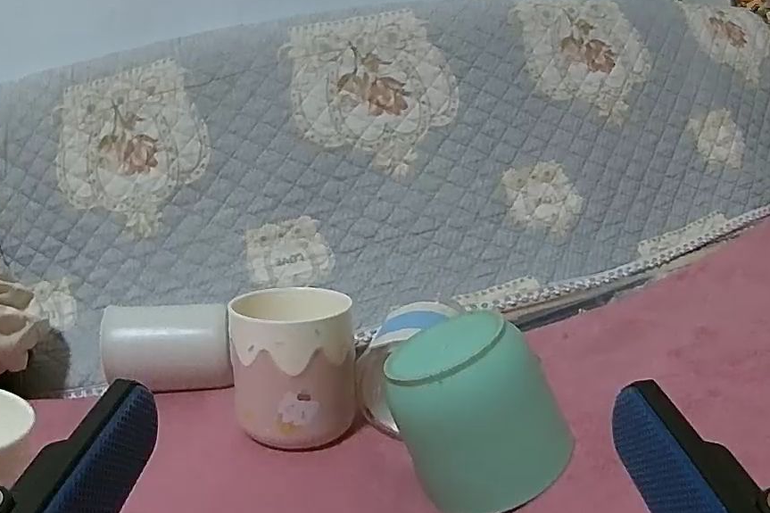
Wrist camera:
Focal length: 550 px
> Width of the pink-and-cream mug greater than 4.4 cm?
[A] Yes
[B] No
[A]
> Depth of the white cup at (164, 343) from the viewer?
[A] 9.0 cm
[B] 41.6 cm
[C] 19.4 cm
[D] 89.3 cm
[B]
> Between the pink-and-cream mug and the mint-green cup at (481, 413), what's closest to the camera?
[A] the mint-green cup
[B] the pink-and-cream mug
[A]
